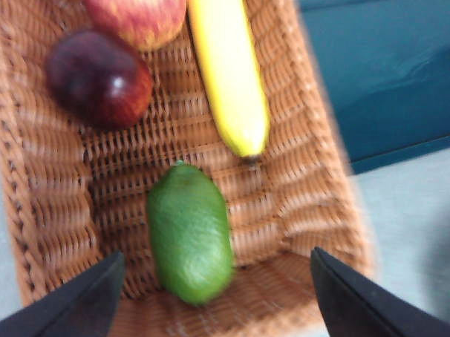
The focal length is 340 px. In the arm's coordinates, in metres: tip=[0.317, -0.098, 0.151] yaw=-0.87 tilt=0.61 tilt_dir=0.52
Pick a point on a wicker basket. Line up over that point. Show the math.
Wicker basket: pixel (76, 181)
Where the gripper would land: (206, 259)
Gap right in the picture ≈ -0.084 m
Gap up in the picture ≈ 0.051 m
Picture right, in the arm's axes = (cos(yaw), sin(yaw)) = (cos(-0.87), sin(-0.87)) = (0.645, -0.764)
Picture up, in the arm's axes = (-sin(yaw), cos(yaw)) = (0.764, 0.645)
Move = gap right × picture right + gap up × picture up = -0.084 × (0.645, -0.764) + 0.051 × (0.764, 0.645) = (-0.015, 0.097) m
Target = tip + move = (0.317, -0.098) + (-0.015, 0.097) = (0.302, -0.001) m
Distance to move = √((-0.015)² + 0.097²) = 0.098 m
Lined up already (within 0.02 m)? 0.098 ≥ 0.02, so no
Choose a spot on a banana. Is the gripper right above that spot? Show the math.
Banana: pixel (220, 28)
Where the gripper would land: (206, 259)
Gap right in the picture ≈ 0.009 m
Gap up in the picture ≈ 0.149 m
Picture right, in the arm's axes = (cos(yaw), sin(yaw)) = (cos(-0.87), sin(-0.87)) = (0.645, -0.764)
Picture up, in the arm's axes = (-sin(yaw), cos(yaw)) = (0.764, 0.645)
Move = gap right × picture right + gap up × picture up = 0.009 × (0.645, -0.764) + 0.149 × (0.764, 0.645) = (0.120, 0.089) m
Target = tip + move = (0.317, -0.098) + (0.120, 0.089) = (0.437, -0.009) m
Distance to move = √(0.120² + 0.089²) = 0.149 m
Lined up (within 0.02 m)? 0.149 ≥ 0.02, so no
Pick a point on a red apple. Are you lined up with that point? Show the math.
Red apple: pixel (98, 77)
Where the gripper would land: (206, 259)
Gap right in the picture ≈ -0.063 m
Gap up in the picture ≈ 0.101 m
Picture right, in the arm's axes = (cos(yaw), sin(yaw)) = (cos(-0.87), sin(-0.87)) = (0.645, -0.764)
Picture up, in the arm's axes = (-sin(yaw), cos(yaw)) = (0.764, 0.645)
Move = gap right × picture right + gap up × picture up = -0.063 × (0.645, -0.764) + 0.101 × (0.764, 0.645) = (0.037, 0.113) m
Target = tip + move = (0.317, -0.098) + (0.037, 0.113) = (0.354, 0.015) m
Distance to move = √(0.037² + 0.113²) = 0.119 m
Lined up (within 0.02 m)? 0.119 ≥ 0.02, so no
